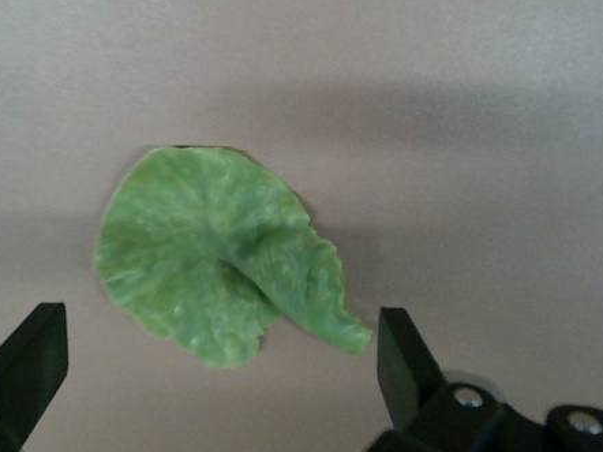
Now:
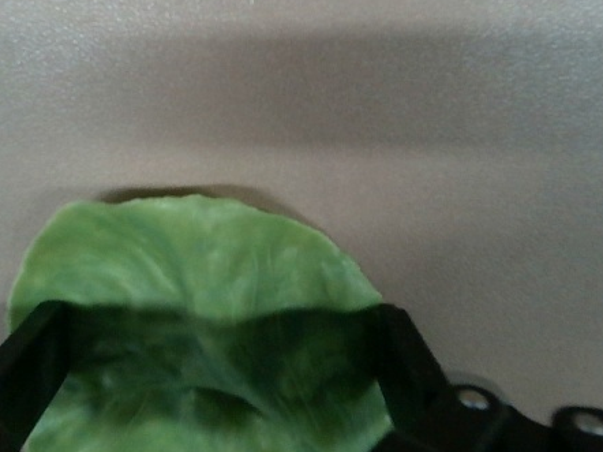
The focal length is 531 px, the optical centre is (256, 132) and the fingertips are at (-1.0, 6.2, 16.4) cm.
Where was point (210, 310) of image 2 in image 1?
[219, 212]
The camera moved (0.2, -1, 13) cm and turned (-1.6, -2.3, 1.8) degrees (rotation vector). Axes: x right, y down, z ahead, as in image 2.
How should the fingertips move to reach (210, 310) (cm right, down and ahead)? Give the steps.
Same point in image 1: (219, 212)
Lens distortion: small
Without the rotation = (219, 212) rotated by (1.6, 2.3, -1.8) degrees = (243, 198)
Shift in y = 198 − 310 = -112 px
Pixels from centre = 198 − 132 = 66 px
Depth = (focal length × move down − pixels from centre × move ahead) ÷ shift = (531 × (-1) − 66 × 13) ÷ (-112) = (-531 − 858) ÷ (-112) = -1389 ÷ (-112) = 12.4 cm
Right of the camera = (x − centre x) × depth ÷ focal length = (210 − 256) × 12.4 ÷ 531 = -1.1 cm
Down from the camera = (y − centre y) × depth ÷ focal length = (310 − 132) × 12.4 ÷ 531 = 4.2 cm
Offset = (right, down, depth) − fingertips = (-1.1, 4.2, 12.4) − (-1.0, 6.2, 16.4) = (-0.1, -2.0, -4.0) cm
Between the fingers? no
